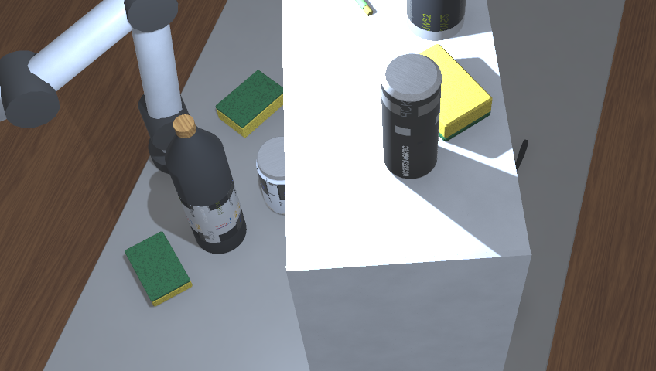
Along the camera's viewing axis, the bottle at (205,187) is 1.38 meters out.
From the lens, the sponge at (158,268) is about 1.52 meters away.
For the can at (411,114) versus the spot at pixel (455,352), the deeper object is the spot at pixel (455,352).
